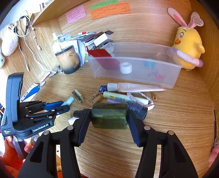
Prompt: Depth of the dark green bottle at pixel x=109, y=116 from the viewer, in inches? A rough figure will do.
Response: 4 in

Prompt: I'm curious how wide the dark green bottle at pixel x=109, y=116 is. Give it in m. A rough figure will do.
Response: 0.05 m

